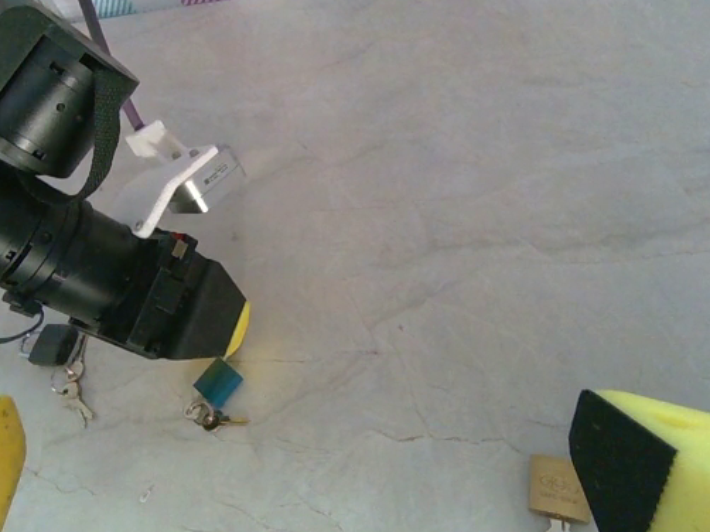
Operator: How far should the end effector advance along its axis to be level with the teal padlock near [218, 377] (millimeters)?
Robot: 197 mm
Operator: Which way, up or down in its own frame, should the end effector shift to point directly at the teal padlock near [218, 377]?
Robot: Down
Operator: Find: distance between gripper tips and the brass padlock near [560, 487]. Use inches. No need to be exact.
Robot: 8 in
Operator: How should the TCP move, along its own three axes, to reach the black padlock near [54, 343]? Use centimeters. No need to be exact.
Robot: Left 18 cm, down 20 cm, forward 26 cm
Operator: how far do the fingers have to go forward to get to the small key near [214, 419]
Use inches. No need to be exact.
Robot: 7 in
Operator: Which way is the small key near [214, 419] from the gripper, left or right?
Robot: Left
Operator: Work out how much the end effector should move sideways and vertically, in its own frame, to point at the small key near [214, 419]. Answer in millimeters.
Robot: Left 47 mm, down 189 mm
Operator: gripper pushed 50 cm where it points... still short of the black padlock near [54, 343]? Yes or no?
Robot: No
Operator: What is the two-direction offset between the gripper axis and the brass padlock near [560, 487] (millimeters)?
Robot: Right 121 mm, down 147 mm
